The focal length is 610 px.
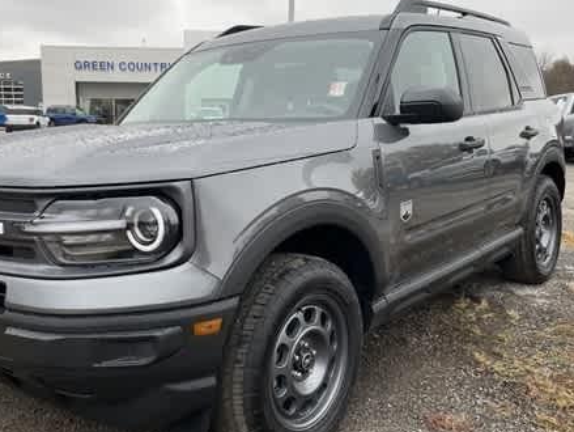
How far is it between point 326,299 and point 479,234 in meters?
1.67

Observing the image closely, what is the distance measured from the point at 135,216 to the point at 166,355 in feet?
1.48

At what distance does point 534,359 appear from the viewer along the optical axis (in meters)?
3.53

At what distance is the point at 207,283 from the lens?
1948 mm

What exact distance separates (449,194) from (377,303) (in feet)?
2.67

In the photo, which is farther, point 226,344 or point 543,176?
point 543,176

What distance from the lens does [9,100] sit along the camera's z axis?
55446 millimetres

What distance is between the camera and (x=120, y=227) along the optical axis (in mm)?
1875

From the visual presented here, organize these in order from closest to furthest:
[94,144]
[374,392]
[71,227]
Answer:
1. [71,227]
2. [94,144]
3. [374,392]

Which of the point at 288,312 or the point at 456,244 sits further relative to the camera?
the point at 456,244

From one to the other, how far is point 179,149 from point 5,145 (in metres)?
0.82

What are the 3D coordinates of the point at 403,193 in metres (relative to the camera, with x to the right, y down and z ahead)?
(0.54, -0.11, 2.89)

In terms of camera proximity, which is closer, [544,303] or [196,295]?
[196,295]

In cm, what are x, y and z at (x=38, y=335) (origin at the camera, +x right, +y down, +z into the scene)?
(-76, 37, 181)

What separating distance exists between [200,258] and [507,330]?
2.71 metres

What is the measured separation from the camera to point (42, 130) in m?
2.95

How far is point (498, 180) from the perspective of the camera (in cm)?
391

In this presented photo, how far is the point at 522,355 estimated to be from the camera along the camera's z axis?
3.59m

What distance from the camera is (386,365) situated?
3.43 meters

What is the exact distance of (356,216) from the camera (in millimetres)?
2565

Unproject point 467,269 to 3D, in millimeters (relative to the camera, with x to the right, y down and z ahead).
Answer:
(1065, 316, 3684)

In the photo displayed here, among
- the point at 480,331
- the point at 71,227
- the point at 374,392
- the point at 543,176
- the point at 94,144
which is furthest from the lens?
the point at 543,176

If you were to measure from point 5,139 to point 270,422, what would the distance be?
1654mm
